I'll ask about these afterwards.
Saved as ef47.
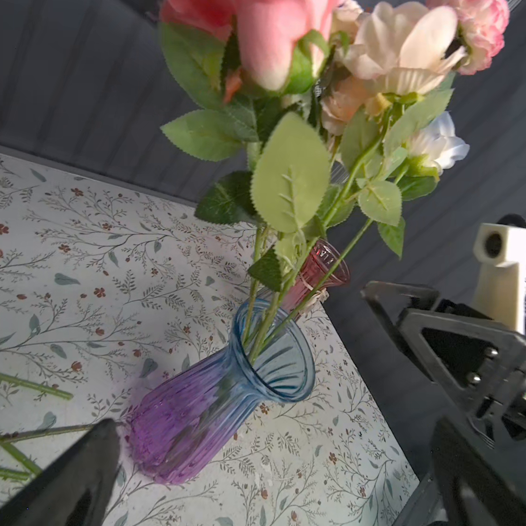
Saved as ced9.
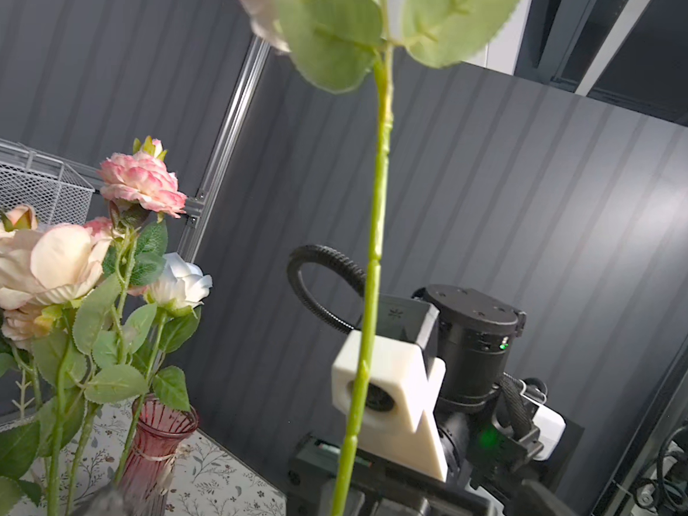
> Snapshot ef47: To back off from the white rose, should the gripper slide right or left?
Left
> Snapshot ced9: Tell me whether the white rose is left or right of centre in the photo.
Left
